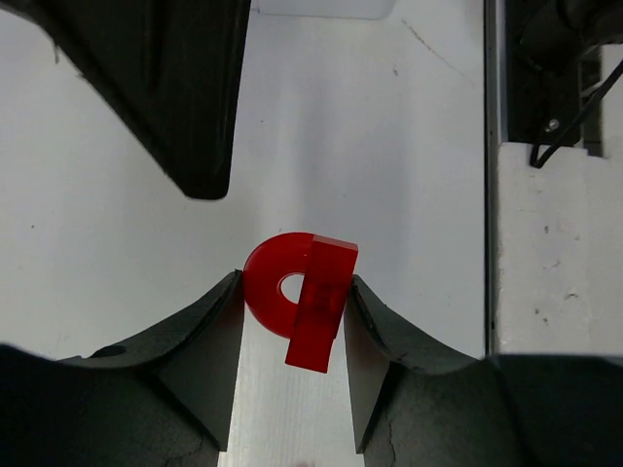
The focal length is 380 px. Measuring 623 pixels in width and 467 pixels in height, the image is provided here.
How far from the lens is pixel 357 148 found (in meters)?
0.367

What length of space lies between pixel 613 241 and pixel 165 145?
1.423ft

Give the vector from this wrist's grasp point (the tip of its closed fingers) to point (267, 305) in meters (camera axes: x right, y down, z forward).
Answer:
(-0.010, 0.007, -0.012)

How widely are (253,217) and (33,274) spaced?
0.666 feet

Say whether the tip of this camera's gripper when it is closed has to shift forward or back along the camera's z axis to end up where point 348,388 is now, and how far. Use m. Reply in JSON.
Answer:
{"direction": "forward", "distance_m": 0.191}

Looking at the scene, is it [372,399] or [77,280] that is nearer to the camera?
[372,399]

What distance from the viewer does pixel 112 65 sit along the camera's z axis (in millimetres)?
96

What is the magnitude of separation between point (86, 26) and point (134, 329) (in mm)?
297

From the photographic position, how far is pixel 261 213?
1.162 ft

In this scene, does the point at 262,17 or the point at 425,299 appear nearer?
the point at 425,299

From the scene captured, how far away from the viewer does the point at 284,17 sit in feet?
1.240

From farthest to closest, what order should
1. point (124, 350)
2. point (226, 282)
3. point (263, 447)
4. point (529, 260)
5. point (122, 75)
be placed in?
point (529, 260)
point (263, 447)
point (226, 282)
point (122, 75)
point (124, 350)

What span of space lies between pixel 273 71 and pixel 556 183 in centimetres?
29.8

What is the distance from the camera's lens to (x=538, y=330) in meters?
0.351

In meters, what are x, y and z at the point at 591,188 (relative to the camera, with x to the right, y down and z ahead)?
(0.279, -0.047, 0.374)

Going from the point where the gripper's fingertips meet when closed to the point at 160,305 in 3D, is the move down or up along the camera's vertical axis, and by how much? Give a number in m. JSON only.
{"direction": "down", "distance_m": 0.045}

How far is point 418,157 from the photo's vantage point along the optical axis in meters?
0.369

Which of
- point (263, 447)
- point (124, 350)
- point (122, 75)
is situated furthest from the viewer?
point (263, 447)

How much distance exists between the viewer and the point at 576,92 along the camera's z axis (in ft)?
1.227

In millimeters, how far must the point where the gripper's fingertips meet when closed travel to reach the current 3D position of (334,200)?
218

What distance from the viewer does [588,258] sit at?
1.193ft

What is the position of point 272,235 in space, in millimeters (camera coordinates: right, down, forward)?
(-35, 0, 353)

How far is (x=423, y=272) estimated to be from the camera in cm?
35.6

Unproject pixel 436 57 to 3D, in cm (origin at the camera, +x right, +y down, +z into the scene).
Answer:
(12.8, -18.0, 38.2)

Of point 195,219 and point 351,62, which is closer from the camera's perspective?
point 195,219

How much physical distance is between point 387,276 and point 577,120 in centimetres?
24.2

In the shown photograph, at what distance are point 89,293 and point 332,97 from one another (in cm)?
29.0
